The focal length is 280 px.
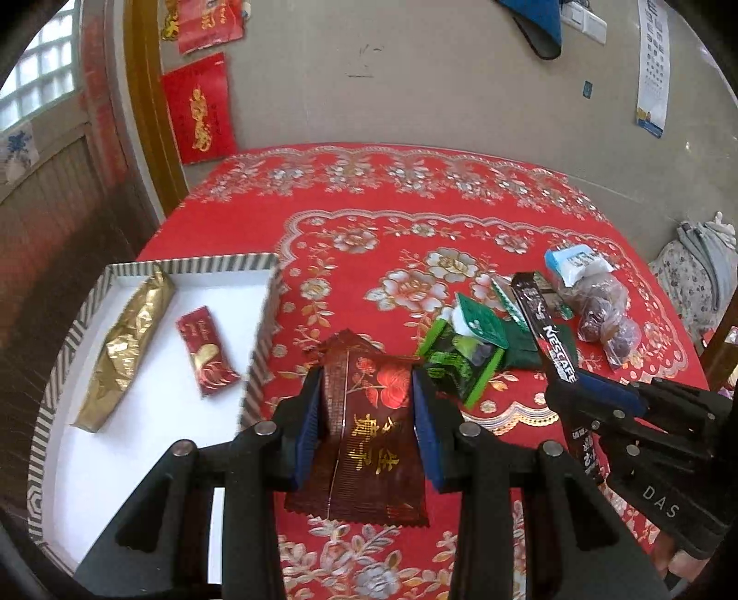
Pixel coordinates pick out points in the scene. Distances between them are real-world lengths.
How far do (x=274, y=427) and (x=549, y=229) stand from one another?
1.452 ft

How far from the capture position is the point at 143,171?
439 millimetres

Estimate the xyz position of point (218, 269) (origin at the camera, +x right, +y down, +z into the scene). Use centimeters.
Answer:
(-13.5, -3.2, 23.5)

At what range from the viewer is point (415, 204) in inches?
14.45

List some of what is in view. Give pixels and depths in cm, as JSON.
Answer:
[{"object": "dark-red snack packet", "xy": [365, 429], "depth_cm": 9.5}, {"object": "red tablecloth", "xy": [415, 239], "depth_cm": 31.4}]

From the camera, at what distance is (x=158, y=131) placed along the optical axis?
1.395 feet

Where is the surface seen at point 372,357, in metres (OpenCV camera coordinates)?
(0.003, 0.021, 0.114)

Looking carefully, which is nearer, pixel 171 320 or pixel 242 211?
pixel 171 320

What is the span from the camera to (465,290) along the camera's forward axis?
265mm

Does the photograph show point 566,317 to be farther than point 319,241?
No

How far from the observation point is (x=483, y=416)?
0.183m

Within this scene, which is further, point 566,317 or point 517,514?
point 566,317

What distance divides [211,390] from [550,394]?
22.0 centimetres

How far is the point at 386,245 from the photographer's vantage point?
0.995 feet

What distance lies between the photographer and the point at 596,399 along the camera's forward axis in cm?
10.3

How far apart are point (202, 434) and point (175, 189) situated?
653 millimetres

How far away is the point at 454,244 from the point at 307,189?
0.225 meters

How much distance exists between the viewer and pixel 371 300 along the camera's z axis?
0.251 m
